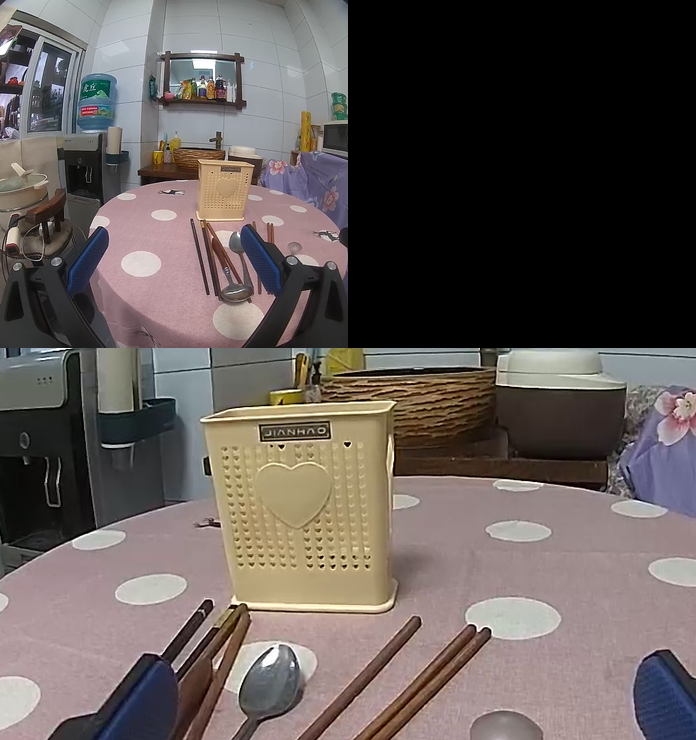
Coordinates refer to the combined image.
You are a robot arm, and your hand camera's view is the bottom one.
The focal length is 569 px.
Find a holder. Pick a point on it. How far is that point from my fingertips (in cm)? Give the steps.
Where the fingertips would meet: at (409, 652), depth ≈ 12.9 cm
Holder: at (303, 507), depth ≈ 41.5 cm
Forward = object depth − fingertip depth = 41.5 − 12.9 = 28.6 cm
Right of the fingertips ≈ -7.6 cm
Down from the fingertips ≈ -2.7 cm
Total distance = √(forward² + right² + down²) = √(28.6² + (-7.6)² + (-2.7)²) = 29.7 cm
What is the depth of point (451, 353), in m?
1.417
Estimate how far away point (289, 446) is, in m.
0.402
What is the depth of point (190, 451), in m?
1.210
